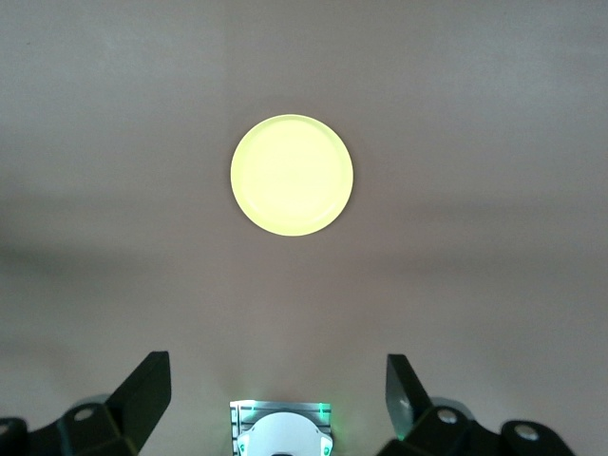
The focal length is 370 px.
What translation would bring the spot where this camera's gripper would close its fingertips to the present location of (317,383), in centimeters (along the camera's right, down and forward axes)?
(3.2, 22.9, 52.4)

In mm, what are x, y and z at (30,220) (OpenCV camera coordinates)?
(-453, -14, 598)

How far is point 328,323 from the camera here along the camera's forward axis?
0.648 metres

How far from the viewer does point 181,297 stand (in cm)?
63.8

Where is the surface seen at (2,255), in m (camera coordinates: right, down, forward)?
(-0.515, 0.043, 0.617)

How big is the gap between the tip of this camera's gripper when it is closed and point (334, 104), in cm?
44.9

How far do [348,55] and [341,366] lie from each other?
0.522 metres

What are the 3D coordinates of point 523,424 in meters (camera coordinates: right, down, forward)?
(0.059, 0.053, 0.099)

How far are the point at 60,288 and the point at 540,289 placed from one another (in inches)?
32.57

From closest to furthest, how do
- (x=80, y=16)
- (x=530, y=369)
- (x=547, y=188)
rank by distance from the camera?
1. (x=80, y=16)
2. (x=547, y=188)
3. (x=530, y=369)

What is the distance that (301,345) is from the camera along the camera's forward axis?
66.3 cm

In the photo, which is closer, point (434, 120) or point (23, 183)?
point (434, 120)

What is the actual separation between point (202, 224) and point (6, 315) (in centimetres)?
40.9

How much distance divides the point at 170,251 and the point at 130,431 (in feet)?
1.715

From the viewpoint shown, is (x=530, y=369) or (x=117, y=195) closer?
(x=117, y=195)

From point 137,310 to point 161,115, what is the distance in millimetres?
339

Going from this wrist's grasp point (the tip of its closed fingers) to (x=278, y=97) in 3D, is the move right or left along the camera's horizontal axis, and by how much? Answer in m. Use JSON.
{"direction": "left", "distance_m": 0.029}

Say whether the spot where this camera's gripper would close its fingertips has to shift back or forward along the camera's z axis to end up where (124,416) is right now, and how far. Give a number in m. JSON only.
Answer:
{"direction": "back", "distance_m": 0.050}

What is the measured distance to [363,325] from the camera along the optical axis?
0.648 metres

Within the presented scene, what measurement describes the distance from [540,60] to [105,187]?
674mm

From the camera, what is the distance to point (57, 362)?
2.240ft

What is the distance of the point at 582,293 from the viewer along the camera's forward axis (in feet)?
2.043

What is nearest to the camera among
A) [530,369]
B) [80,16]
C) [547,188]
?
[80,16]

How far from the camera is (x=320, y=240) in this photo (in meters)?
0.602

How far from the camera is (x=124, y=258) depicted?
61.6 centimetres

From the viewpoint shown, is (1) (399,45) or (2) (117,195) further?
(2) (117,195)

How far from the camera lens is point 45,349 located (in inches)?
26.54
